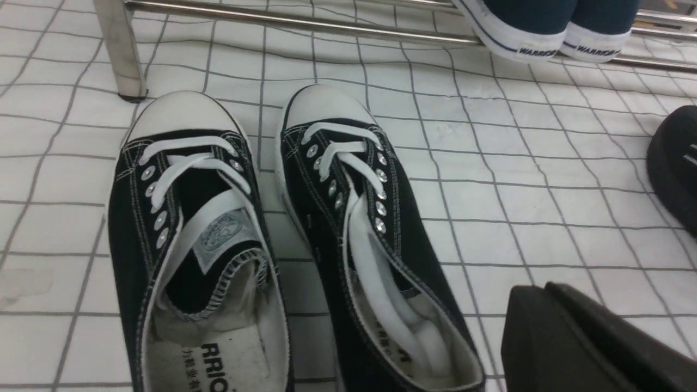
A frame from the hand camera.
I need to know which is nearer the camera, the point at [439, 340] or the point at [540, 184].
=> the point at [439, 340]
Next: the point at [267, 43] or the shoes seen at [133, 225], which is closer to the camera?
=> the shoes seen at [133, 225]
